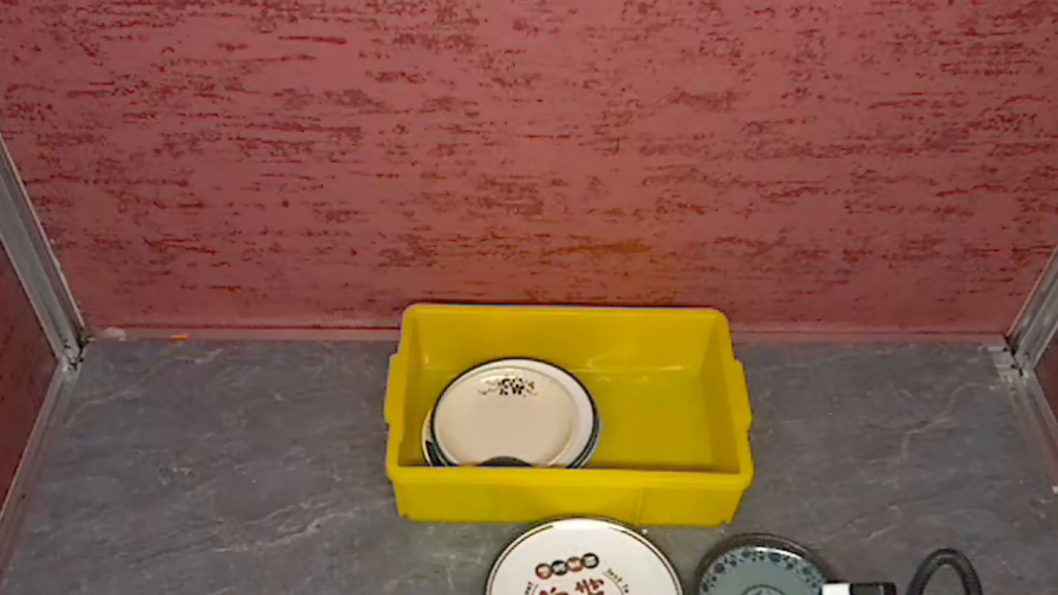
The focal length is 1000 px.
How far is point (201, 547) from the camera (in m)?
1.051
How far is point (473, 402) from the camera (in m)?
1.118
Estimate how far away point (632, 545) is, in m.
1.031
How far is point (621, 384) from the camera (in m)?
1.197
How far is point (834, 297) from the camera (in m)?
1.238
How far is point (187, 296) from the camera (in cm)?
124.1
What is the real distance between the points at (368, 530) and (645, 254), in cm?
45.8
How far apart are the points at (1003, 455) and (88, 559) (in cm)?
101.5
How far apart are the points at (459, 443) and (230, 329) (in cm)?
39.6
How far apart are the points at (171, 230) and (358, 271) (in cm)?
21.8
